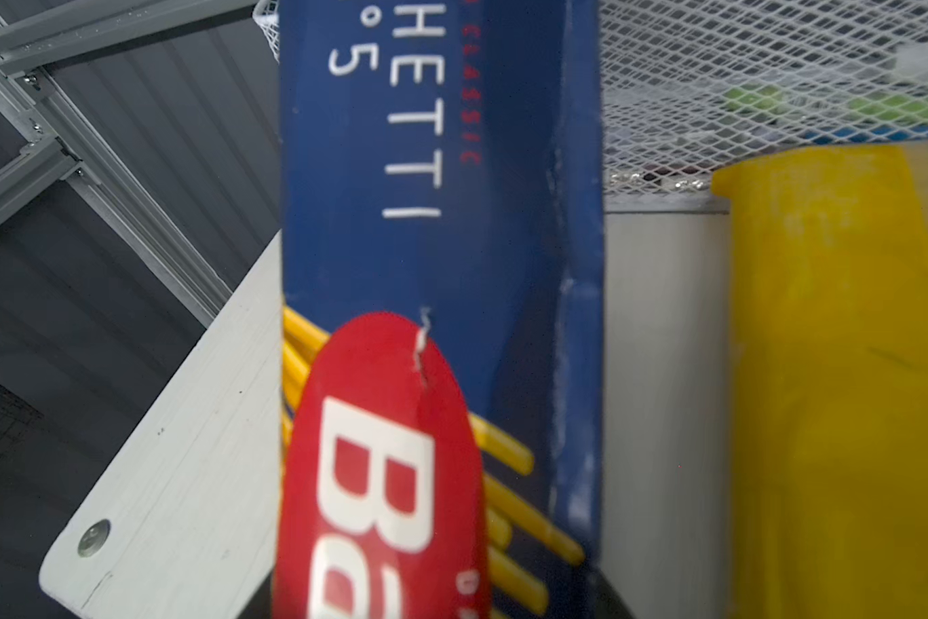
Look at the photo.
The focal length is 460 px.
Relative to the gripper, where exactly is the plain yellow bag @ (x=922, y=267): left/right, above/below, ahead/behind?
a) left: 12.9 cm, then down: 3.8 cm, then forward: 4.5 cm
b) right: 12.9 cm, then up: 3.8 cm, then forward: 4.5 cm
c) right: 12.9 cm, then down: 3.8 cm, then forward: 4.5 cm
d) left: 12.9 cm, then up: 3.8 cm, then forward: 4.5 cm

b) right: 12.9 cm, then up: 3.8 cm, then forward: 4.5 cm

